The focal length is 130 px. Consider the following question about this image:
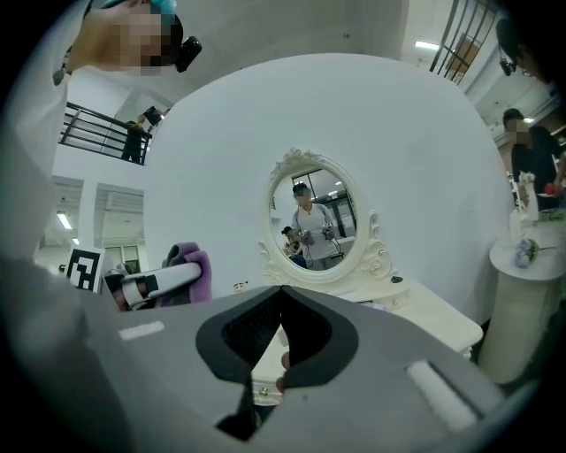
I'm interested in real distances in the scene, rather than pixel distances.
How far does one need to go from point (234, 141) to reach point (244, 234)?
2.119ft

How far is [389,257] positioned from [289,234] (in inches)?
20.05

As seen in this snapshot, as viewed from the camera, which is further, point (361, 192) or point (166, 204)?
point (166, 204)

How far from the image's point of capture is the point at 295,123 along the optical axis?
0.689 meters

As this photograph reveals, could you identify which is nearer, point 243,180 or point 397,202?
point 397,202

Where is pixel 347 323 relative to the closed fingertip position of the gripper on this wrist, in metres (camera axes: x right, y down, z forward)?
(0.039, -0.002, -0.051)

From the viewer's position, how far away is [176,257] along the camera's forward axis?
146mm

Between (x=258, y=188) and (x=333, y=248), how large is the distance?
518 mm

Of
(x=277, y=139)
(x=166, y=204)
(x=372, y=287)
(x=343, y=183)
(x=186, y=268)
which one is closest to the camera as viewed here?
(x=186, y=268)

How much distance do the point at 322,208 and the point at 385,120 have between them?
634mm

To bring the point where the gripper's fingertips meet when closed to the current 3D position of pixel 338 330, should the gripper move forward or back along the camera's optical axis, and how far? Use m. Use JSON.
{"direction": "back", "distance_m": 0.056}

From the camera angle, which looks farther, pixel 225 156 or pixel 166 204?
pixel 166 204

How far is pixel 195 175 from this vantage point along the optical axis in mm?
926

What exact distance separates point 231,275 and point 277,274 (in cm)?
30.7

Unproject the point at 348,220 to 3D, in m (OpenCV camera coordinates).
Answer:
(0.324, -0.012, 0.628)

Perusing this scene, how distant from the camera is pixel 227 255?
78.2 cm

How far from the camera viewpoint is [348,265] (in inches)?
22.72

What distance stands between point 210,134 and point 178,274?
47.67 inches

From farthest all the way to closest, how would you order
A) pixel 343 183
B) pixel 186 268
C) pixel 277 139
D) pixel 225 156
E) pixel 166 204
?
pixel 166 204 > pixel 225 156 > pixel 277 139 > pixel 343 183 > pixel 186 268

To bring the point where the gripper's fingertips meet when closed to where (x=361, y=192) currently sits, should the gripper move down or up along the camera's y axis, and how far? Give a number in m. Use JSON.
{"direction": "up", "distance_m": 0.194}

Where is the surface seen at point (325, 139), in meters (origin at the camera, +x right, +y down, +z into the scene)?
(0.224, -0.446, 0.630)

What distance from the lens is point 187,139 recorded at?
1024mm

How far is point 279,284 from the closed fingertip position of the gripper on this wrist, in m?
0.622

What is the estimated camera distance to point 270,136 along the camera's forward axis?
73.4 cm

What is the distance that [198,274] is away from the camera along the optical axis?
0.156 metres

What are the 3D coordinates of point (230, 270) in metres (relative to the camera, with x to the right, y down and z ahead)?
(-0.330, 0.292, 0.772)

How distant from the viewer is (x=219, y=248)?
80.3cm
